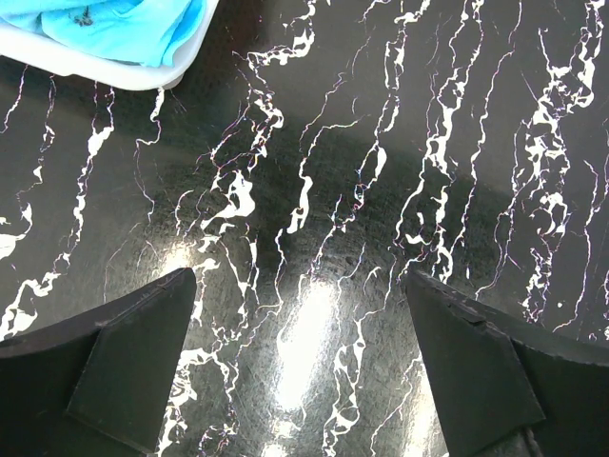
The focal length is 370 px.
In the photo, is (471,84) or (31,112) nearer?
(31,112)

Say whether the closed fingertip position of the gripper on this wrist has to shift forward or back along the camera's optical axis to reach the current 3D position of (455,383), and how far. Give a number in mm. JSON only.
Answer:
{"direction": "back", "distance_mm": 45}

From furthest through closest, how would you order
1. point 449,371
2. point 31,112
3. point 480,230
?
point 480,230 → point 31,112 → point 449,371

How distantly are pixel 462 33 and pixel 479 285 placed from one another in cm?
24.0

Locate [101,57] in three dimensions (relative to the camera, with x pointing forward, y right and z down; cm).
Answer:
(19.9, -11.1, -9.4)

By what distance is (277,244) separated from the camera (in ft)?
1.054

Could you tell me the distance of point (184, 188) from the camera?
0.311 m

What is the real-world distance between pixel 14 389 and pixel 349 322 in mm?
288

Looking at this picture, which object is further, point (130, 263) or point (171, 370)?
point (130, 263)

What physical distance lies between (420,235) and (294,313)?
0.440ft

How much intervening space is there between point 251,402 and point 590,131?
16.38 inches

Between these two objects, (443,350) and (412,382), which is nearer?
(443,350)

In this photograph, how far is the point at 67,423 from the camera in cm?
7.1

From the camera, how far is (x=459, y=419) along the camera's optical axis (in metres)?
0.102

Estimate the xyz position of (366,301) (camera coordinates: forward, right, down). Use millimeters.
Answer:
(331, 54, 62)

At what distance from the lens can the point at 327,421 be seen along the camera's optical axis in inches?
12.71

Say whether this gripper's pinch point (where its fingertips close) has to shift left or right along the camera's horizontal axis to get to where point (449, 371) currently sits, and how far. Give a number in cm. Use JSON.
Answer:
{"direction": "right", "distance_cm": 4.5}

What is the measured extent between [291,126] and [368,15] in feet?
0.421

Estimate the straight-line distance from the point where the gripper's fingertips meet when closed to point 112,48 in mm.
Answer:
163

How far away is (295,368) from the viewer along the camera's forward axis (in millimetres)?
320

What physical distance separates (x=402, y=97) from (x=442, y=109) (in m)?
0.040

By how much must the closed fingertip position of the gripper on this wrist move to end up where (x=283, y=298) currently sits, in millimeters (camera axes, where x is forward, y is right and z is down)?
(171, -18, 38)

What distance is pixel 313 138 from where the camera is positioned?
0.328 metres

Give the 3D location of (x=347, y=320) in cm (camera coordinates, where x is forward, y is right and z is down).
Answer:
(32.8, 3.7, 7.8)

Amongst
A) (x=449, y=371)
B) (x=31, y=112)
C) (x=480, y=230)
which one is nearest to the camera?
(x=449, y=371)

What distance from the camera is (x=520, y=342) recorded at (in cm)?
7.9

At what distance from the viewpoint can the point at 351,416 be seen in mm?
326
